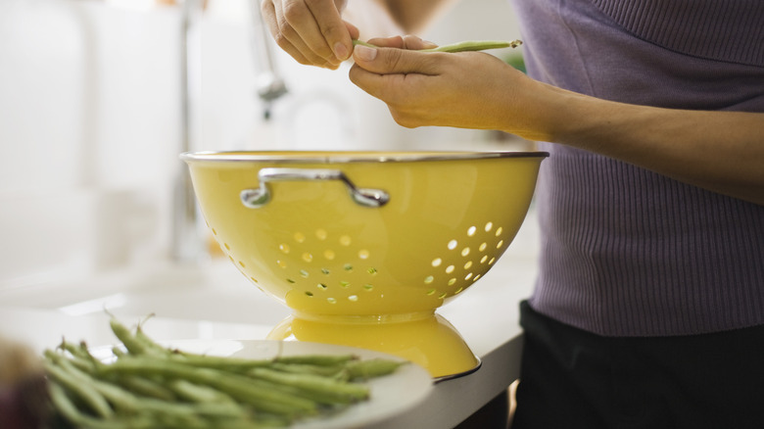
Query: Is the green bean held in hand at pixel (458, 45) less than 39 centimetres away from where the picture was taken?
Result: No.
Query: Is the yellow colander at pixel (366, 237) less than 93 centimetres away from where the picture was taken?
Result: Yes.
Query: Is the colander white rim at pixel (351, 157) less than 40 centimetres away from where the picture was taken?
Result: No.
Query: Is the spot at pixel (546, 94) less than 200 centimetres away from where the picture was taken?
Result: Yes.
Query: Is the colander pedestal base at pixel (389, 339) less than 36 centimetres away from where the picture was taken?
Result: No.
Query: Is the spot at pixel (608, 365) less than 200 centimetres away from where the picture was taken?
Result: Yes.
